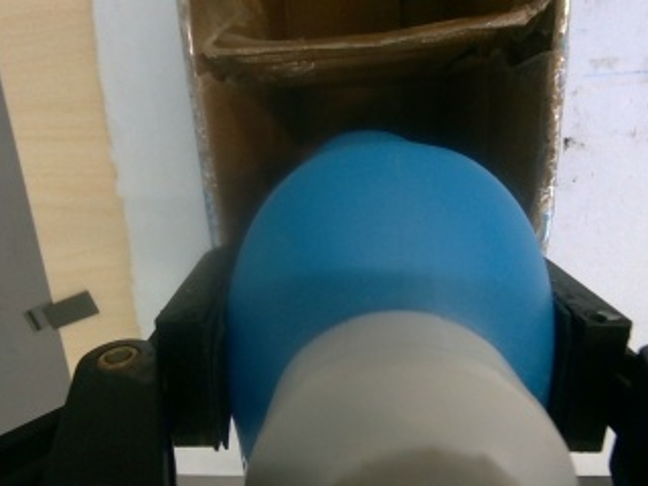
Distance from camera to the spot at column 557, row 181: does it exceed 50 centimeters? no
Does the spot at column 264, row 256 lie farther from the camera than the spot at column 229, row 53? no
Please tell me the depth of the blue bottle at column 385, row 294 as seen from the camera. Reply in plain English. Around 7.0 centimeters.
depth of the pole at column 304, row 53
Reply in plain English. I can't see the pole here.
